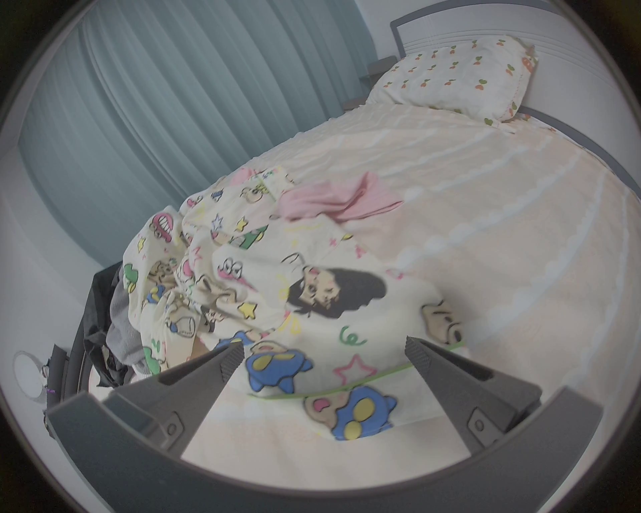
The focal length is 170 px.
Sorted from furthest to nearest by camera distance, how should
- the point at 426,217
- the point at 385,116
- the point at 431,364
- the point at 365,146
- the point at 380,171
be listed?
the point at 385,116 → the point at 365,146 → the point at 380,171 → the point at 426,217 → the point at 431,364

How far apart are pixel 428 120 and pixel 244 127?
1086 millimetres

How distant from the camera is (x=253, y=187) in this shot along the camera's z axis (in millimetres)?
241

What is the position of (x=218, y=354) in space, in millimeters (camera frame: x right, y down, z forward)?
(-49, 46, 68)

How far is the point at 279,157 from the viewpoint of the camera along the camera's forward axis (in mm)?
533

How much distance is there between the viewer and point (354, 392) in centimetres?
8.1

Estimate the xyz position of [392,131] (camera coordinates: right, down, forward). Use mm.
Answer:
(163, -282, 320)

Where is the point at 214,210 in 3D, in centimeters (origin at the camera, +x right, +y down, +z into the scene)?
(-16.0, -7.0, 23.2)

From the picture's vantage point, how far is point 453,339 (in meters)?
0.085

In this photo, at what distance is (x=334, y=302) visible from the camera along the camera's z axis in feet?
0.393

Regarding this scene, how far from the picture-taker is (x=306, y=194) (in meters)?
0.184

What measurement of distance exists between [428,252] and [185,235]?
0.310 metres

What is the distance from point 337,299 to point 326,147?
413 millimetres

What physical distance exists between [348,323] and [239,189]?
239 millimetres

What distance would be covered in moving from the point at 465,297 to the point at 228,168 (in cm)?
138.6

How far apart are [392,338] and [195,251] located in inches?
8.51

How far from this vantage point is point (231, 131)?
0.895 m

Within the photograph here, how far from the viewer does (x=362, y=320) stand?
0.117 metres

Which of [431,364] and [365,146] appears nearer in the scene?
[431,364]

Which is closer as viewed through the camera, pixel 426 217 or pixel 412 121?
pixel 426 217

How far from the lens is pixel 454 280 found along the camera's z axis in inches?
4.32

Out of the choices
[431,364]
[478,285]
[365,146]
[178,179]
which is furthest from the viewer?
[178,179]

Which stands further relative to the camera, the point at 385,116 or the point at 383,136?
the point at 385,116
